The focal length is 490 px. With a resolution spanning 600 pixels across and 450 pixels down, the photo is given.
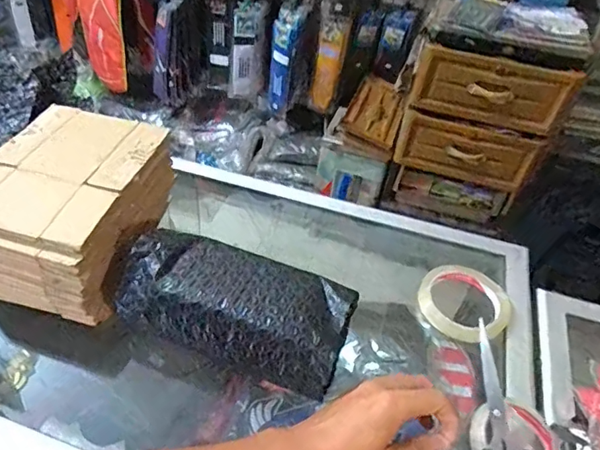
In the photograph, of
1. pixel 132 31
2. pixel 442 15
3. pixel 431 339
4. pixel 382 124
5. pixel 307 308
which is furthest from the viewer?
pixel 132 31

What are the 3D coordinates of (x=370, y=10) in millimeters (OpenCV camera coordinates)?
(249, -759, 1758)

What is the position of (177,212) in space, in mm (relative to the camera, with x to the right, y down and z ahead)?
(-192, -20, 755)

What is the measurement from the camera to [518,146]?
1.504m

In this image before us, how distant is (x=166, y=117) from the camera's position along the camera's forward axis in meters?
2.165

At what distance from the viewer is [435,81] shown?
4.834 ft

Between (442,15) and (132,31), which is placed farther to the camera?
(132,31)

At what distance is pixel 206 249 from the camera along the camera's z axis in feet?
1.601

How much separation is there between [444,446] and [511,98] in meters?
1.243

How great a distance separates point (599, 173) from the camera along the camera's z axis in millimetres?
1683

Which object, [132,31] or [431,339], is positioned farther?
[132,31]

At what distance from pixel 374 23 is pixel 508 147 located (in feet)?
2.193

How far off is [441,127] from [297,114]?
26.15 inches

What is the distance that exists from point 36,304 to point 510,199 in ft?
5.185

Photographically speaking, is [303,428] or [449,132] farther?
[449,132]

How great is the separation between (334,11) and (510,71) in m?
0.665

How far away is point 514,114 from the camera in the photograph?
1.447 metres

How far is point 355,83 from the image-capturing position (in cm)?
192.6

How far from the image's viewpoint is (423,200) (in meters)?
1.862

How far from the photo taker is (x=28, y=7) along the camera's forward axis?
2.062m

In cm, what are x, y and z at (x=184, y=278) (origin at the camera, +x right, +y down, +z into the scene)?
(-11.0, 5.1, 45.8)

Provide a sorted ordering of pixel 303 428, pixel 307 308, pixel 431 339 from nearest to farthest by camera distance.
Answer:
pixel 303 428
pixel 307 308
pixel 431 339

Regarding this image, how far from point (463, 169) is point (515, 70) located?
0.341 m
